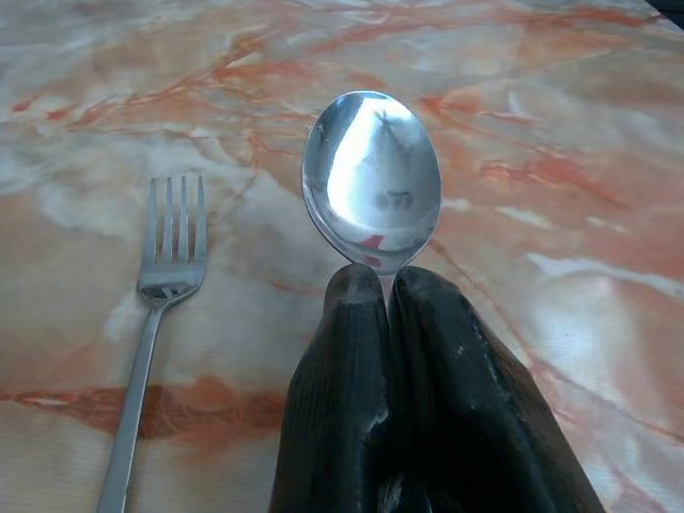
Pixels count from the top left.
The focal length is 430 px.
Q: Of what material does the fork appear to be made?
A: The fork appears to be made of metal.
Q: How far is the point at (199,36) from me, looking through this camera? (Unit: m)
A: Close to 0.306 meters.
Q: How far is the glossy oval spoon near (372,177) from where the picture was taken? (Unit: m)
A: The depth is 0.126 meters.
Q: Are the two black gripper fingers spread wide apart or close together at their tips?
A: The gripper fingers are close together at their tips.
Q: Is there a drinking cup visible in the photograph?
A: No, there is no drinking cup visible in the photograph.
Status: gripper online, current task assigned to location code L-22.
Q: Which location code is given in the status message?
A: Location code L-22.
